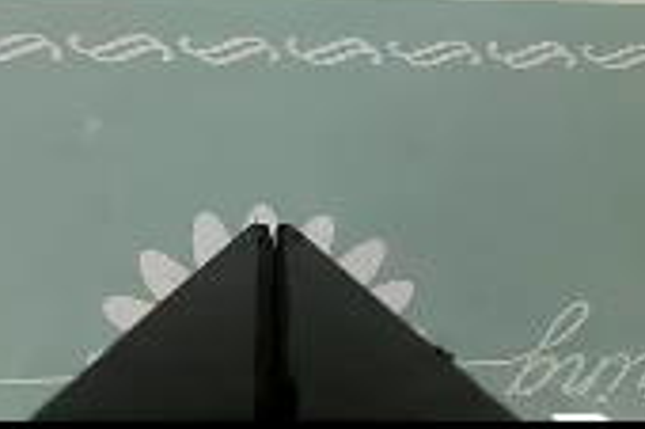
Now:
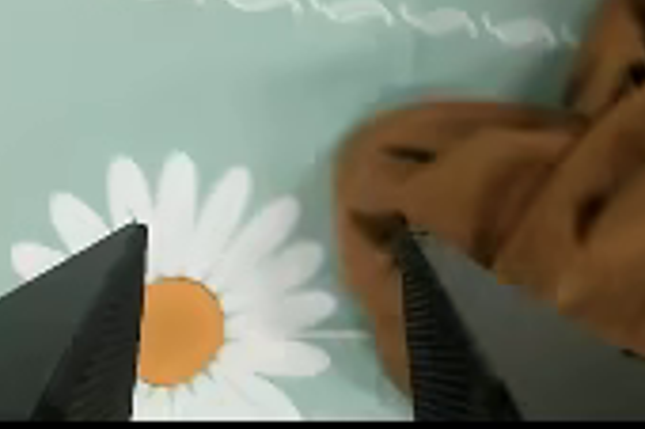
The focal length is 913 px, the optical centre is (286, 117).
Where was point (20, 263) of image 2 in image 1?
[115, 314]
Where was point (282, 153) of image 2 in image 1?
[362, 196]
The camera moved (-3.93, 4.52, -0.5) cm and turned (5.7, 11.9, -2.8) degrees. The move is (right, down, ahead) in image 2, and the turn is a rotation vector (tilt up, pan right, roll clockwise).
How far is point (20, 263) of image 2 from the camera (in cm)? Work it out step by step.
Same point in image 1: (115, 314)
Lens distortion: small
Corrected for the turn = (115, 314) rotated by (-5.7, -11.9, 2.8) degrees = (-113, 414)
Parallax in y = 414 − 263 = 151 px
Pixels from centre = 414 − 117 = 297 px
Depth = (focal length × move down − pixels from centre × move ahead) / parallax = (913 × 4.52 − 297 × (-0.5)) / 151 = (4126.76 − (-148.5)) / 151 = 4275.26 / 151 = 28.3 cm
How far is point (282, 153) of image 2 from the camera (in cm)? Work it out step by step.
Same point in image 1: (362, 196)
Lens distortion: small
Corrected for the turn = (362, 196) rotated by (-5.7, -11.9, 2.8) degrees = (165, 289)
Parallax in y = 289 − 153 = 136 px
Pixels from centre = 289 − 117 = 172 px
Depth = (focal length × move down − pixels from centre × move ahead) / parallax = (913 × 4.52 − 172 × (-0.5)) / 136 = (4126.76 − (-86)) / 136 = 4212.76 / 136 = 31.0 cm
